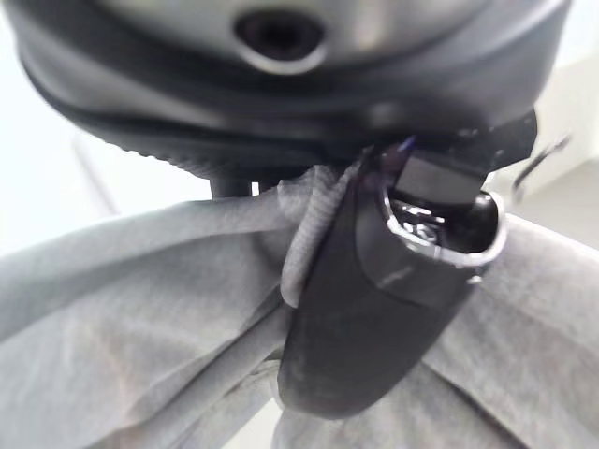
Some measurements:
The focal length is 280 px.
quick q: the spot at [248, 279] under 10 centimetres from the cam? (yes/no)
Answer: yes
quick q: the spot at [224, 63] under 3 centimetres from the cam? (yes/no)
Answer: no
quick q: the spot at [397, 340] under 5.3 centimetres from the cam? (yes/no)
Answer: no
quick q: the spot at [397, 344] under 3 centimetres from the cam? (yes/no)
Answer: no
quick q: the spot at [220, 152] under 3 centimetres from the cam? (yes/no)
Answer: no
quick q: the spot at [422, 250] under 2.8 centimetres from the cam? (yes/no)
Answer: no
